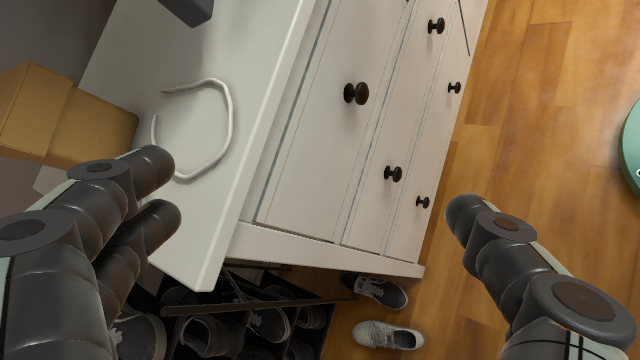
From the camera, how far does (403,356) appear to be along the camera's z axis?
41.75 inches

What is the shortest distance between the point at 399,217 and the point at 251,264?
27.99 inches

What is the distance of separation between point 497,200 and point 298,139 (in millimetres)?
895

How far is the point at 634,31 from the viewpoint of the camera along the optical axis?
992 mm

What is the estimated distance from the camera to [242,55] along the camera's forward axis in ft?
1.19

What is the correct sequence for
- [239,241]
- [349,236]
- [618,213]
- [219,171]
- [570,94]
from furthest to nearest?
[570,94] → [618,213] → [349,236] → [239,241] → [219,171]

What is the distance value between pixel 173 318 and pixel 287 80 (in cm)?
48.2

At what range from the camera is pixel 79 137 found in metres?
0.38

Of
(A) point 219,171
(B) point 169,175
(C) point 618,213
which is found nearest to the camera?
(B) point 169,175

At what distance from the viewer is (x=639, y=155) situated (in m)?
0.87

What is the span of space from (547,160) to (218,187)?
3.542 ft

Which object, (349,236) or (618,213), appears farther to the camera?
(618,213)

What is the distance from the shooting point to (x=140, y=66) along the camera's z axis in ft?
1.59

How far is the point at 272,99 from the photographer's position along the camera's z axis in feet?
1.08

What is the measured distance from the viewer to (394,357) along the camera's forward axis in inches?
42.25

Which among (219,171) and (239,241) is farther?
(239,241)

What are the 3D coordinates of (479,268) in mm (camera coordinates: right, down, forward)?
(50, 28, 100)

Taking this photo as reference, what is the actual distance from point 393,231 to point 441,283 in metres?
0.43

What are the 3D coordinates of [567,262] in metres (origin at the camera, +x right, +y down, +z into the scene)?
(0.713, 0.238, 0.916)

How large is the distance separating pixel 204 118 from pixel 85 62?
54.9 cm

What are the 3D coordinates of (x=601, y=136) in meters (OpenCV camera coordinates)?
(0.849, -0.131, 0.959)

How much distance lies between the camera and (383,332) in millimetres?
1040

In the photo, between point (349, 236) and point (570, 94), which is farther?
point (570, 94)
